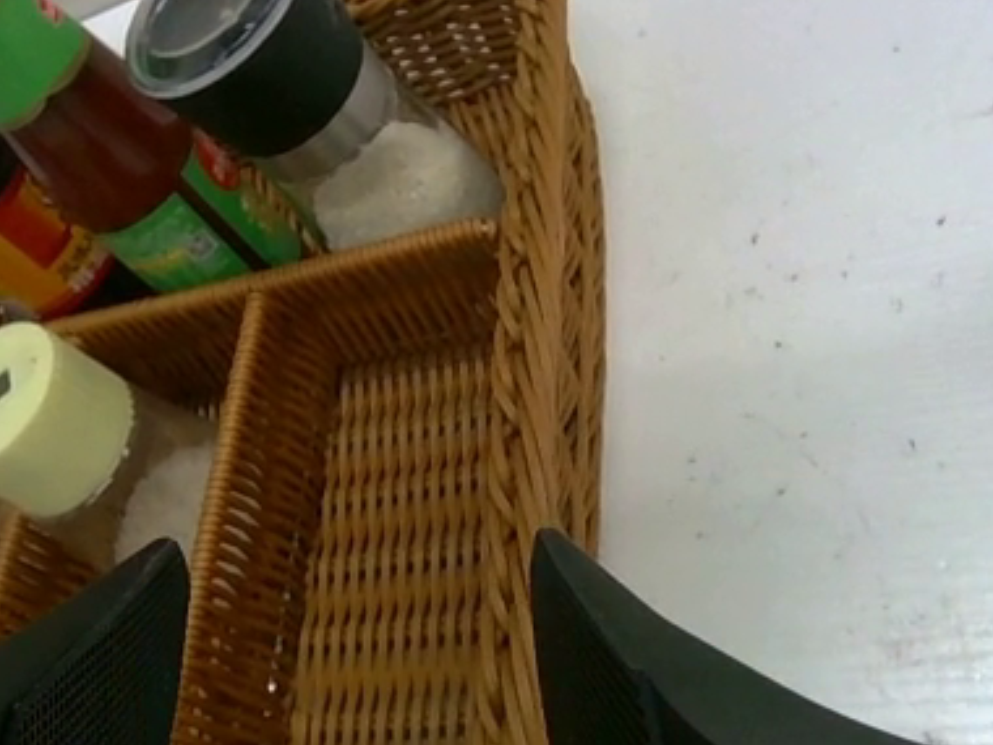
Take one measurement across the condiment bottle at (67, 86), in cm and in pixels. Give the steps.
Physical size: about 4.0 cm
Edge pixels: (13, 146), (103, 47)
Size in the image = sqrt((103 - 13)^2 + (146 - 47)^2) = 134 px
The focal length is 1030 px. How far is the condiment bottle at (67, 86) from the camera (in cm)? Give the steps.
Distance from the camera = focal length * physical size / size in the image = 1030 * 4.0 / 134 = 30.7 cm
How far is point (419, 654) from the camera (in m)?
0.305
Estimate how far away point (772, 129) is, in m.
0.339
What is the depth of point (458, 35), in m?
0.381
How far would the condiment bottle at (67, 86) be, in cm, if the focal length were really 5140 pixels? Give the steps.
Distance from the camera = focal length * physical size / size in the image = 5140 * 4.0 / 134 = 153.4 cm
